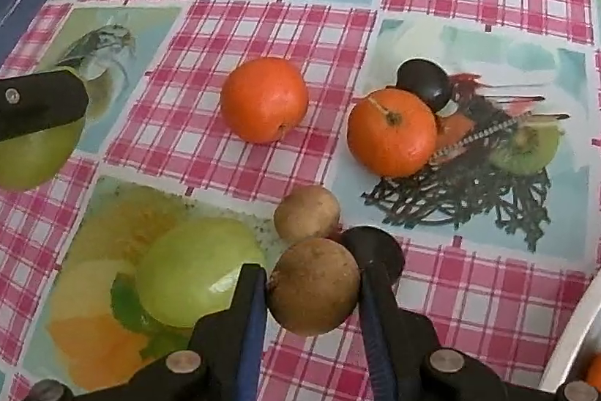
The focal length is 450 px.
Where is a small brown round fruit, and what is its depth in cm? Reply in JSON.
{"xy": [311, 298], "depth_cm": 11.0}
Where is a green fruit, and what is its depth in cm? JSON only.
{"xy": [185, 278], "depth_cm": 15.4}
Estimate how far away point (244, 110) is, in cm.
19.0
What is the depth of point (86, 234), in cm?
21.0
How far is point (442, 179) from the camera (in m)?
0.188
